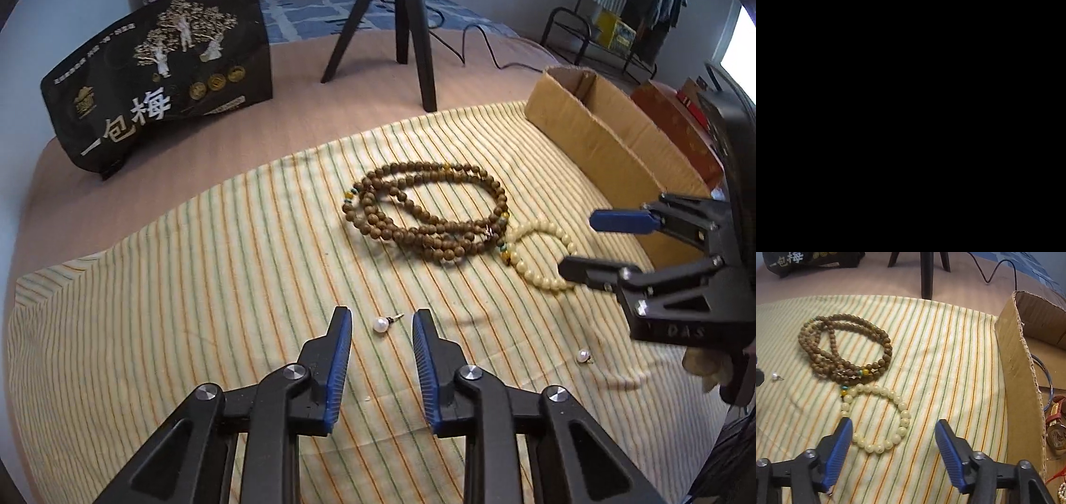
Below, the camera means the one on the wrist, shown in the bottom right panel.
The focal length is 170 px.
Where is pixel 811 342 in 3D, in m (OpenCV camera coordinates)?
(-0.111, -0.040, 0.167)

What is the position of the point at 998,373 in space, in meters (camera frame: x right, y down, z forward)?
(0.095, -0.004, 0.169)

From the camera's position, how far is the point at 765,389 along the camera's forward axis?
145 millimetres

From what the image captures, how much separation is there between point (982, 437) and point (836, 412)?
0.133 m

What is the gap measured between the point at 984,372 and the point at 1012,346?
0.043 meters

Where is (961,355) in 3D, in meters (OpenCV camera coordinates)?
(0.054, -0.024, 0.177)

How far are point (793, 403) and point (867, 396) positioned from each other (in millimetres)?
79

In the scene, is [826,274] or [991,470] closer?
[991,470]

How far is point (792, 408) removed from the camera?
0.139 m

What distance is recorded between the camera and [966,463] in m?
0.073

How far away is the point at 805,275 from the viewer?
0.266 metres

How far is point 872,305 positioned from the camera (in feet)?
0.684

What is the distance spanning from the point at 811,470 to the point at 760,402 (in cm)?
14.8

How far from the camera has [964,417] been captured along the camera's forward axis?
146 mm

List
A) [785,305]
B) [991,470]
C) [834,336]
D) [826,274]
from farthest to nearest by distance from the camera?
[826,274] > [785,305] > [834,336] > [991,470]

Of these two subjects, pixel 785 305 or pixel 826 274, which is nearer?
pixel 785 305

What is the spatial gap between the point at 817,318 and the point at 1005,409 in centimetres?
23.4

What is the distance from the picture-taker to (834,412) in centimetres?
14.2

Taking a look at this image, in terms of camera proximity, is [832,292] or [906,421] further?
[832,292]

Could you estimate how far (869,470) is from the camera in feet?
0.399

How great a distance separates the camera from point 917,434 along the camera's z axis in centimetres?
13.8

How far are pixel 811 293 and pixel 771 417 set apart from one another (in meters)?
0.212

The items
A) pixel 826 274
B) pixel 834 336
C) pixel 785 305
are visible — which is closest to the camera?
pixel 834 336
